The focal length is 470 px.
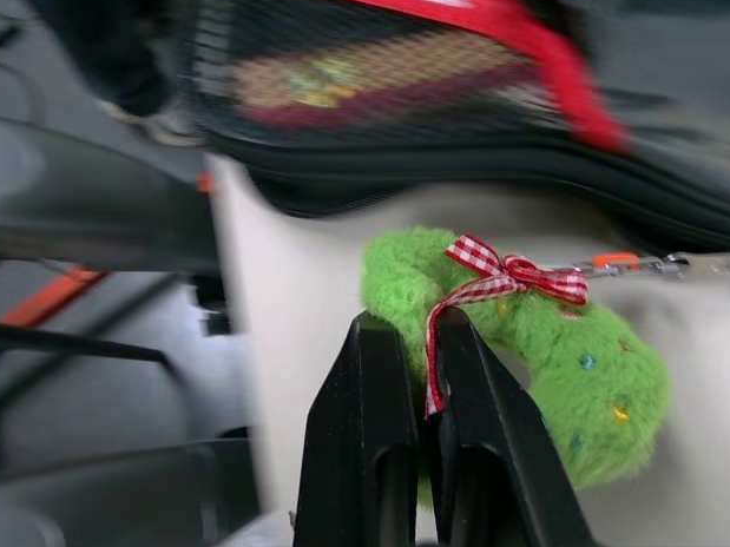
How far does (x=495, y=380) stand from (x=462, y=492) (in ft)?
0.057

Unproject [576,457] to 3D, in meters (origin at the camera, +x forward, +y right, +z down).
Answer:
(0.088, 0.040, 0.035)

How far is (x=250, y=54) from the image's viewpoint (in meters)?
0.153

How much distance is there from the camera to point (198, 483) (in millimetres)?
321

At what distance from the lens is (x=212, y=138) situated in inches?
5.75

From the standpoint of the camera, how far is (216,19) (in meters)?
0.157

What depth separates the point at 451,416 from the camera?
2.58 inches

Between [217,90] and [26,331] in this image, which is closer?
[217,90]

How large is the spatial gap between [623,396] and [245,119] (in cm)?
12.9

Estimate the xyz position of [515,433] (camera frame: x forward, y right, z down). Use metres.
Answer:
(0.065, 0.021, 0.022)

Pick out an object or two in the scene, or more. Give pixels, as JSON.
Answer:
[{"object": "small chain", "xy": [662, 264]}, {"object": "table tennis paddle", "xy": [377, 70]}]

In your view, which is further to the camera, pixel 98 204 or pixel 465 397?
pixel 98 204

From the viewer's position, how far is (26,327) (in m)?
0.905

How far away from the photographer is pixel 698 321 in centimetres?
13.6

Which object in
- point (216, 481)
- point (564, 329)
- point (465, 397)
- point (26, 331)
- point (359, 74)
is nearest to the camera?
point (465, 397)

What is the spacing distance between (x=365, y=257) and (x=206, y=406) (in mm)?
862

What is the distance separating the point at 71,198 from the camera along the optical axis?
31.9 cm

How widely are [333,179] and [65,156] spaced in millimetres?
272
